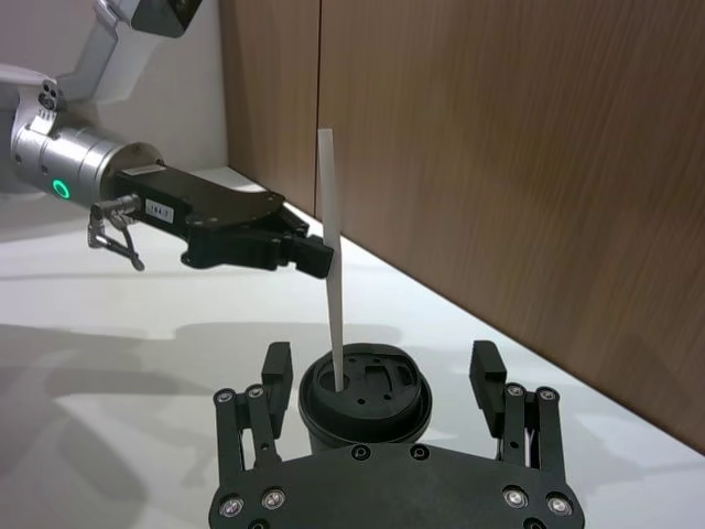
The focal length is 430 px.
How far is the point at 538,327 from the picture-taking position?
1.584ft

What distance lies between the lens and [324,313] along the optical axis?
0.531 metres

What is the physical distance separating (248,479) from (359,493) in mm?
29

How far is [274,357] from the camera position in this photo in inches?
6.38

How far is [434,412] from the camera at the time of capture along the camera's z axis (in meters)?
0.409

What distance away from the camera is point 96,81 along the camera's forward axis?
0.863 feet

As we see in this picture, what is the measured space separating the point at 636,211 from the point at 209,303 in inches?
18.13

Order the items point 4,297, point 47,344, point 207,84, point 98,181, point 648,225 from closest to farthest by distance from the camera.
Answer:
point 98,181 < point 648,225 < point 47,344 < point 4,297 < point 207,84

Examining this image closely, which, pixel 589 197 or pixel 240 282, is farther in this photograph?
pixel 240 282

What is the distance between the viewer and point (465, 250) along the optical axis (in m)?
0.537

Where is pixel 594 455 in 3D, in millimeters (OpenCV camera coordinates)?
(209, 167, 374)

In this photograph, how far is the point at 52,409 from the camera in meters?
0.380

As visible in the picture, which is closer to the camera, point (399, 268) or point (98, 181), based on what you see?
point (98, 181)

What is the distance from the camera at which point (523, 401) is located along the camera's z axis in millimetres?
143

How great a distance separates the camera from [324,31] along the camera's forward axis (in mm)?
626

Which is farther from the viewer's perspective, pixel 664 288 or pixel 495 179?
pixel 495 179

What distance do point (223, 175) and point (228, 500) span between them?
3.047 feet

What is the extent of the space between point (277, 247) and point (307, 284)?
13.68 inches

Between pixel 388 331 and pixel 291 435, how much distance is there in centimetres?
18.2

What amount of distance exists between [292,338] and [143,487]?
0.665 feet

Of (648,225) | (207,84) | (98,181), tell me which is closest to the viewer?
(98,181)

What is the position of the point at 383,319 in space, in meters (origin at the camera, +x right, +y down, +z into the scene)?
(0.036, 0.067, 0.536)

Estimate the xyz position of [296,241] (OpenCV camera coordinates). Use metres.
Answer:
(-0.033, -0.013, 0.247)
